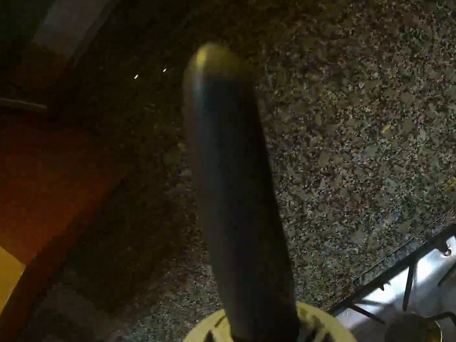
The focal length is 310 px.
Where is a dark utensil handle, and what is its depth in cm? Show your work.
Position in the image: (240, 223)
Endpoints: (199, 221), (276, 205)
Size in pixels = √((276 − 199)² + (221 − 205)²) = 79 px
Physical size ≈ 2.1 cm
Distance = focal length × physical size ÷ size in pixels = 310 × 2.1 ÷ 79 = 8.2 cm
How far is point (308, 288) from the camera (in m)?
0.644
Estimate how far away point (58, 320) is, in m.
0.711
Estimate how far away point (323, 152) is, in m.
0.507
